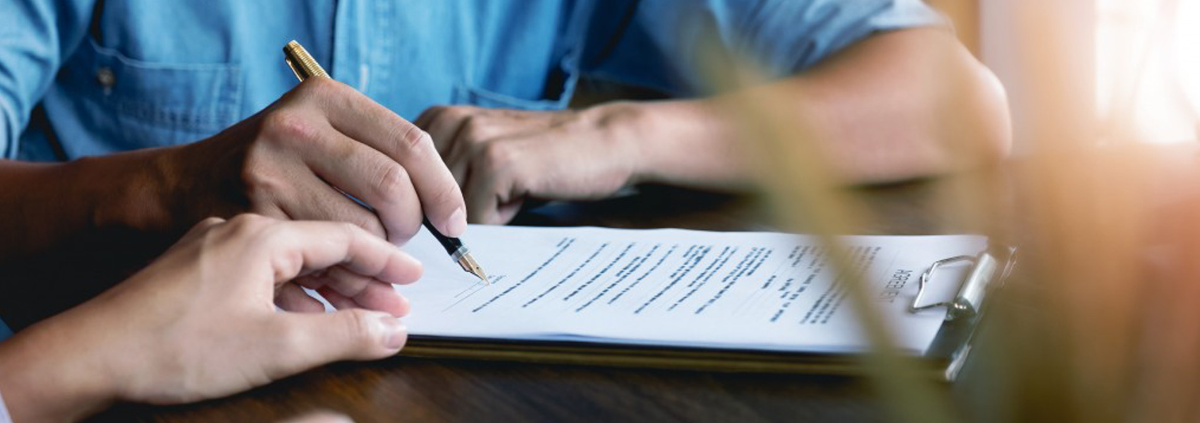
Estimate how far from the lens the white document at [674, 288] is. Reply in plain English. I'd say 76.5 centimetres.
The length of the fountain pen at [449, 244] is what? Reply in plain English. It measures roughly 15.8 centimetres.
